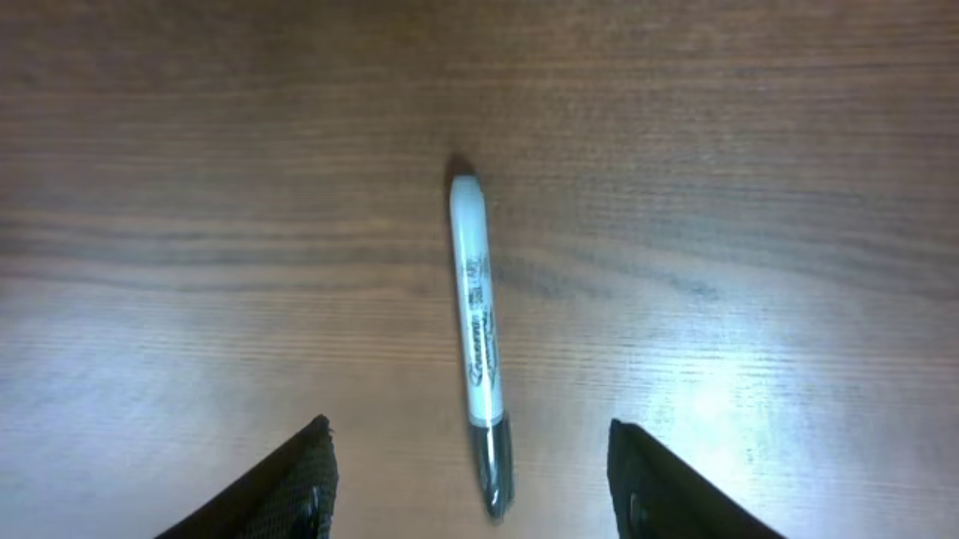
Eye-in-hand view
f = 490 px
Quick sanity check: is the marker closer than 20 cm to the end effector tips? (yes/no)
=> yes
